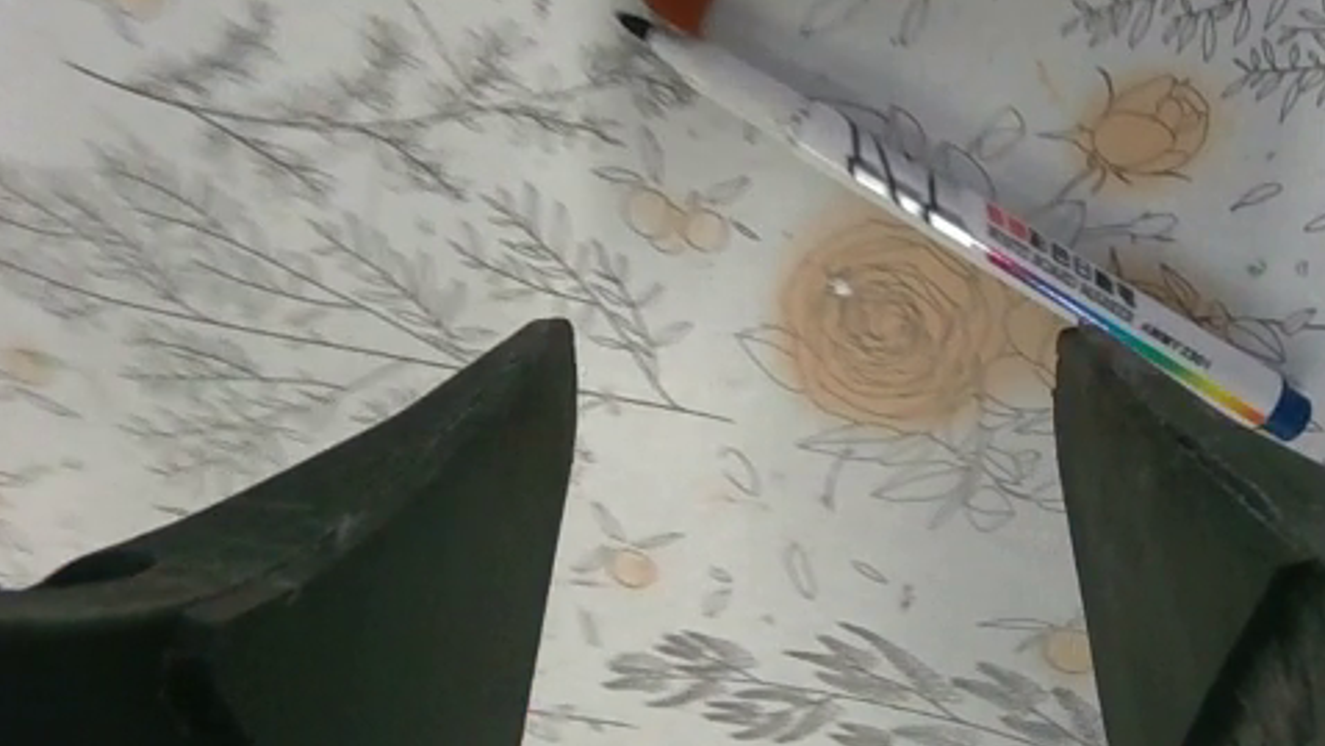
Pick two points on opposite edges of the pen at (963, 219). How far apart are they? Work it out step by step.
Actual size ≈ 13.5 cm
Endpoints: (622, 15), (1305, 424)
Size in pixels = √((1305 − 622)² + (424 − 15)²) = 796 px
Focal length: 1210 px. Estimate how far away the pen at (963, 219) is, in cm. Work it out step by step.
Distance = focal length × actual size / size in pixels = 1210 × 13.5 / 796 = 20.5 cm
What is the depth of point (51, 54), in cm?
22.1
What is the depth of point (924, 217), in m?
0.200
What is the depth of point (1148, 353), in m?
0.201
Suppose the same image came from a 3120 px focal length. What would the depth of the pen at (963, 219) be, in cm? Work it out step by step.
Distance = focal length × actual size / size in pixels = 3120 × 13.5 / 796 = 52.9 cm
